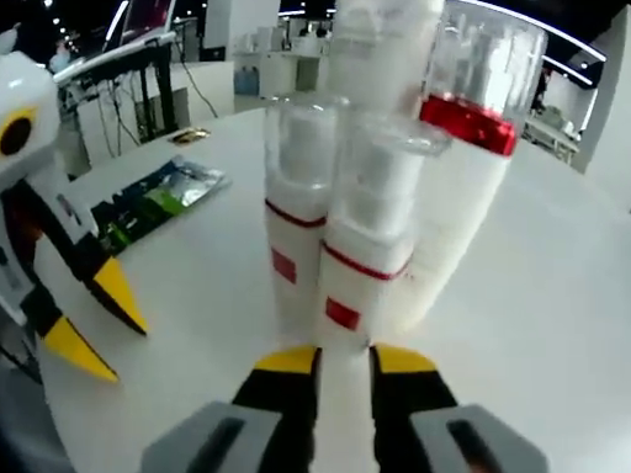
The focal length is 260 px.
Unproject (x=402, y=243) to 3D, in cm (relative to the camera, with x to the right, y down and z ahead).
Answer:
(2.6, 0.2, 7.4)

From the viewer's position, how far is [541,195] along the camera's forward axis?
31.9cm

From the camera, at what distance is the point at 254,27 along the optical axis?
3.084 metres

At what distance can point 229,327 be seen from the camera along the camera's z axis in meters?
0.144

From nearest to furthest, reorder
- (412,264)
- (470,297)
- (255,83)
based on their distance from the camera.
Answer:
(412,264) → (470,297) → (255,83)

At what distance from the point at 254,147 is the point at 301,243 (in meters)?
0.280

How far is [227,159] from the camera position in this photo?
30.5 cm

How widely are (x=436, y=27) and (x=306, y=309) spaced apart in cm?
14.2

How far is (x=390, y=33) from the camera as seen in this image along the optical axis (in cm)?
7.7

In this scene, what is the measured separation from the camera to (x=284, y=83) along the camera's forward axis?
3141mm

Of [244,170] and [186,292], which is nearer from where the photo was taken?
[186,292]

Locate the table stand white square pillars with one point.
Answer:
(238,5)

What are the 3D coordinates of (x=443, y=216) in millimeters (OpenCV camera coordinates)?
(47, -8, 88)

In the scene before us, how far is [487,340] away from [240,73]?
447.2 centimetres

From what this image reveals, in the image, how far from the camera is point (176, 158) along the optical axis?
1.007 ft

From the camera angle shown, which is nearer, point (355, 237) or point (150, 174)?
point (355, 237)

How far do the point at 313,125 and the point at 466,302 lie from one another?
165mm

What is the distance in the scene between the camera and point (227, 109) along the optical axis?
181.9 cm
